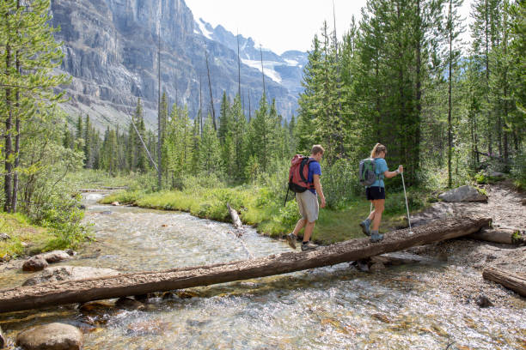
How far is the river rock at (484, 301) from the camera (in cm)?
505.5
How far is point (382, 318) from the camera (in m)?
4.77
